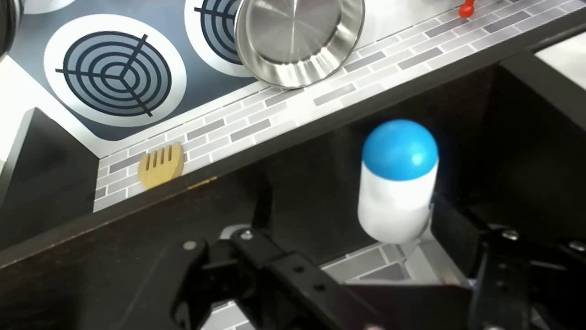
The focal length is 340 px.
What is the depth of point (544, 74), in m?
0.13
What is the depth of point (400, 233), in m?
0.14
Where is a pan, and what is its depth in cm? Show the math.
Location: (293, 36)
Opposite edges: (235, 44), (356, 44)
Span in the image = 356 - 235 = 121 px
Physical span ~ 11.8 cm
Depth = focal length * physical span / span in the image = 340 * 11.8 / 121 = 33.2 cm
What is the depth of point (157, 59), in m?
0.31
